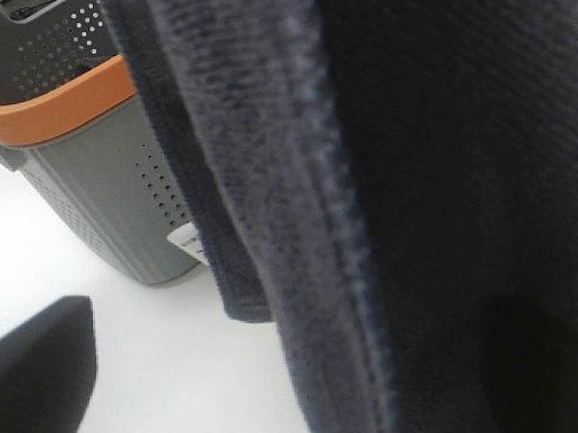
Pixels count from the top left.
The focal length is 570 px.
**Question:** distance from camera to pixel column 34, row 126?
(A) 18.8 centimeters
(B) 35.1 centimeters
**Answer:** (B)

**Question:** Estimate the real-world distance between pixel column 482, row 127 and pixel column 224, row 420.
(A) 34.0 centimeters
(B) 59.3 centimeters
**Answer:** (A)

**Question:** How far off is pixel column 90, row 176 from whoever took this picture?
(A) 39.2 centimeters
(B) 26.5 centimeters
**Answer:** (A)

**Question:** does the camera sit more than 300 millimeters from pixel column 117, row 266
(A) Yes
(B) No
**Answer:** (A)

